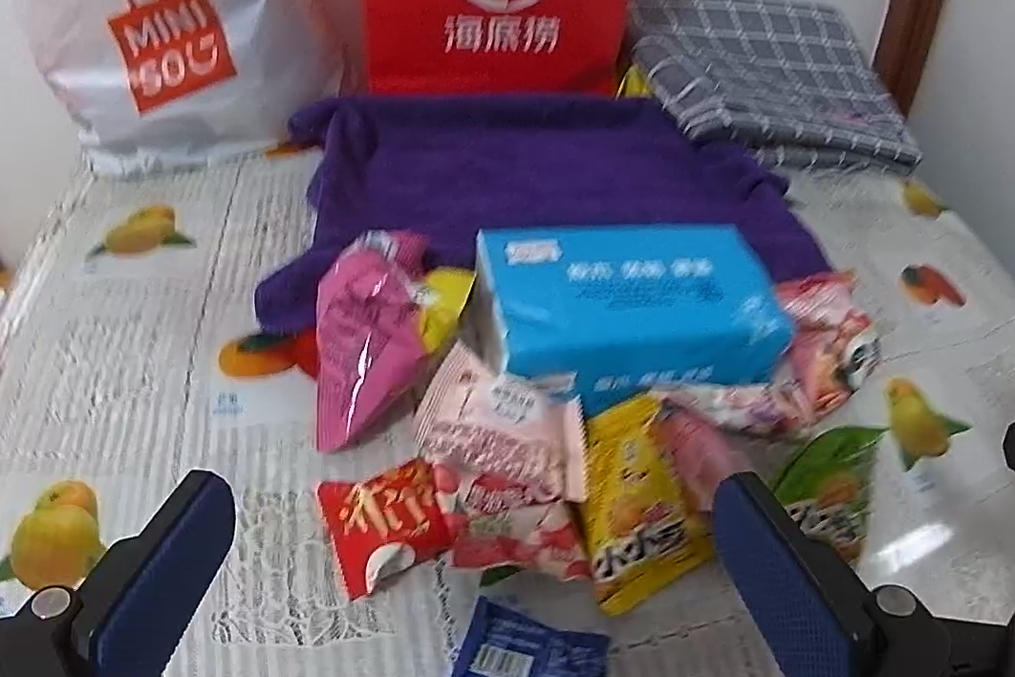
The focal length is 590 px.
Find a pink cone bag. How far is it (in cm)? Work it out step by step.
Pixel: (361, 345)
Edges: (315, 341), (425, 341)
Size in the image = 425 − 315 = 110 px
True size ≈ 5.4 cm
Depth = focal length × true size ÷ size in the image = 590 × 5.4 ÷ 110 = 29.0 cm
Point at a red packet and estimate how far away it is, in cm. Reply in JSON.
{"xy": [385, 522], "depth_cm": 22.3}
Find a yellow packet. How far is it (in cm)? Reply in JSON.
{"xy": [637, 513], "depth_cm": 21.7}
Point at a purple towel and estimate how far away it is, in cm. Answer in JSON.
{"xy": [532, 171], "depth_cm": 45.5}
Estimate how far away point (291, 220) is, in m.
0.40
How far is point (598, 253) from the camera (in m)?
0.30
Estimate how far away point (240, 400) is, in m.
0.29
